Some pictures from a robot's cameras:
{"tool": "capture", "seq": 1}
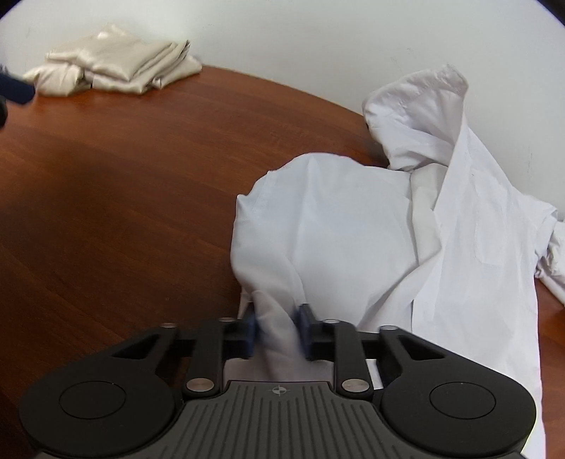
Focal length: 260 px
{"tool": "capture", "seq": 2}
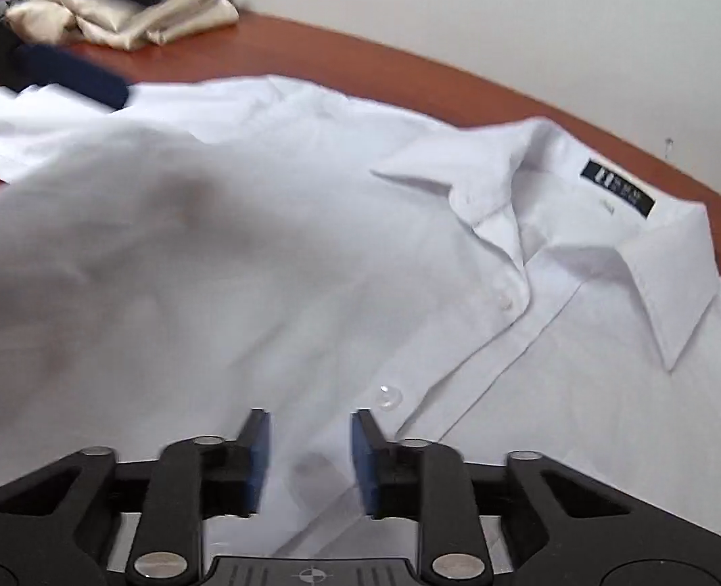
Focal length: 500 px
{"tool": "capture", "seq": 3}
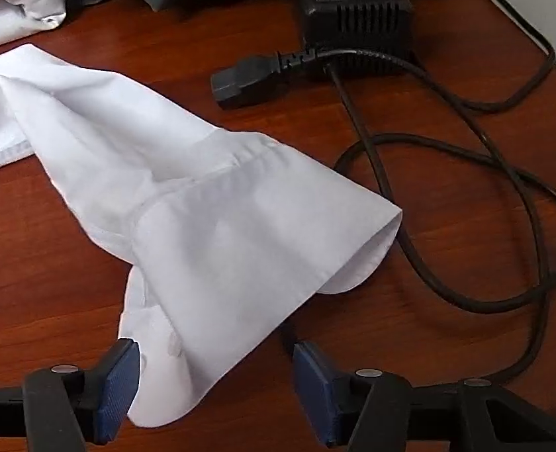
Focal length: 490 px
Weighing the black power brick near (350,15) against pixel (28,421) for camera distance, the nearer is pixel (28,421).
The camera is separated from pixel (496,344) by 20.0 centimetres.
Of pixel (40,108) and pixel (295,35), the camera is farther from pixel (295,35).
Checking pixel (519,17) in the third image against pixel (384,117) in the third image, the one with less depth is pixel (384,117) in the third image.
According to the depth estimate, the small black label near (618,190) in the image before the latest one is 32.1 centimetres from the camera.
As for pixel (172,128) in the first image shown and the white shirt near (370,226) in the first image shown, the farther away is pixel (172,128) in the first image shown.
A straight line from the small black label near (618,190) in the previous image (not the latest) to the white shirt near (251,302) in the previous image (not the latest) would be 26.5 centimetres long.
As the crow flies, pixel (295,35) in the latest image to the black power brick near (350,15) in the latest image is 8.1 centimetres.
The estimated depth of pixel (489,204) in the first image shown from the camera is 28.5 centimetres.
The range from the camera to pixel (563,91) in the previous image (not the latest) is 43.4 centimetres.
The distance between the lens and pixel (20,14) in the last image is 35.5 centimetres.
